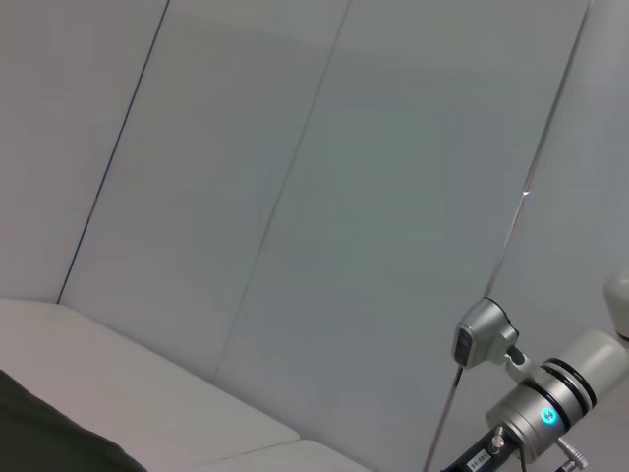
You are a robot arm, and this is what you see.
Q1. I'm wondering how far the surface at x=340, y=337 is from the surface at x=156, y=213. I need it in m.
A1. Estimated: 0.395 m.

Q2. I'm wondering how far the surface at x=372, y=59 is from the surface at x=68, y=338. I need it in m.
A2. Estimated: 0.625 m.

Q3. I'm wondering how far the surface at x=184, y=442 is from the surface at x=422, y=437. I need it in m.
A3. Estimated: 0.320 m.

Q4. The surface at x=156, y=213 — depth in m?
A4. Depth: 1.036 m.

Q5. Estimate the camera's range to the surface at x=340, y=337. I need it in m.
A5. About 0.875 m from the camera.

